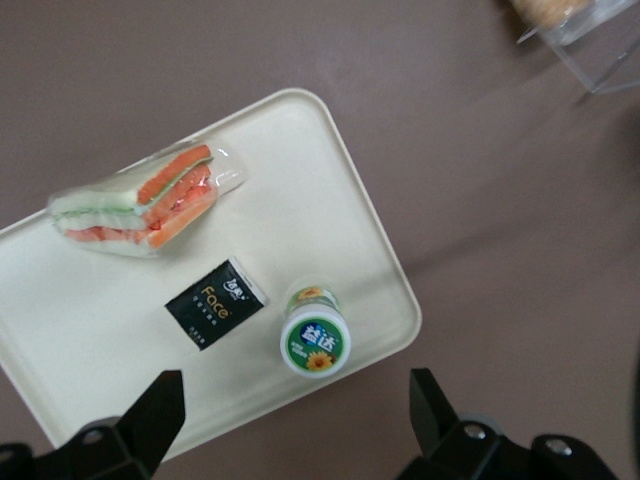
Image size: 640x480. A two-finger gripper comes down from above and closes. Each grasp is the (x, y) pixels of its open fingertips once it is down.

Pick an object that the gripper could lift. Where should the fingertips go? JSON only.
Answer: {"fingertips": [[269, 333], [358, 329]]}

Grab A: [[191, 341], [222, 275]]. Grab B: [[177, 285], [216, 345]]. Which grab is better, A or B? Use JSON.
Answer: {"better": "B", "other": "finger_hits_object"}

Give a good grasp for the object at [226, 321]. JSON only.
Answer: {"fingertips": [[195, 272], [237, 330]]}

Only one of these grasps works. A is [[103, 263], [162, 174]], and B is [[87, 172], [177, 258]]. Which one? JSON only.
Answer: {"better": "B", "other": "slips"}

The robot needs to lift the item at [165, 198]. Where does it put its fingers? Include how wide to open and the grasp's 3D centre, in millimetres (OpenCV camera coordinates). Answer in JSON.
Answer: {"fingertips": [[102, 171], [161, 266]], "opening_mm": 80, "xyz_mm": [-141, -15, 281]}

